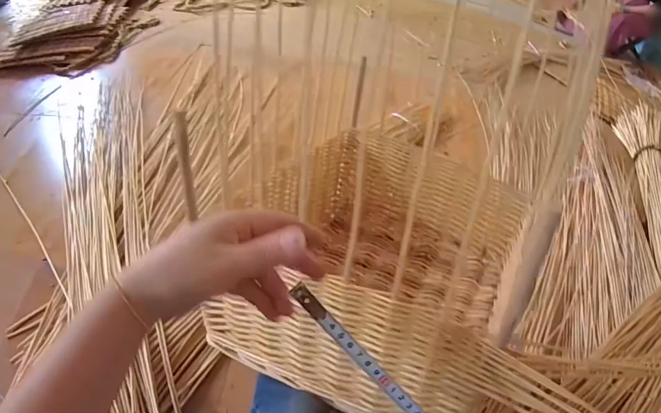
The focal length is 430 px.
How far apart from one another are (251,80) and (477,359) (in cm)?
153.9

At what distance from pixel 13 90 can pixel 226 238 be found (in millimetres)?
1961

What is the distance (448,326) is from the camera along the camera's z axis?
1.388 feet

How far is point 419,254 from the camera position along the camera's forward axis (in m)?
0.870

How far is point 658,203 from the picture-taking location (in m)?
1.400

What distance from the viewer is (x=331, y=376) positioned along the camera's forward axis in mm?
536

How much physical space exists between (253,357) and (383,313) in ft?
0.825

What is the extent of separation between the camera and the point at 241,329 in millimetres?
592

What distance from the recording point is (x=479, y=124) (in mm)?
1629

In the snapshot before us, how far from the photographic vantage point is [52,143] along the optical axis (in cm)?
136.2

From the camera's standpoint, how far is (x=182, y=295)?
0.270 meters

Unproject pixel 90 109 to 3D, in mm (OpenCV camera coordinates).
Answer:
(-947, -404, 1488)

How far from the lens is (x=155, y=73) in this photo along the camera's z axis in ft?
5.511

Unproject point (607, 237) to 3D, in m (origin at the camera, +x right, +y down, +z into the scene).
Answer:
(0.943, 0.083, 1.245)

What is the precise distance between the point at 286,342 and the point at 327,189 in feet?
1.521

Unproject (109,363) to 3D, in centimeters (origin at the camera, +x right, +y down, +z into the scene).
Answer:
(-14.3, 9.8, 23.7)
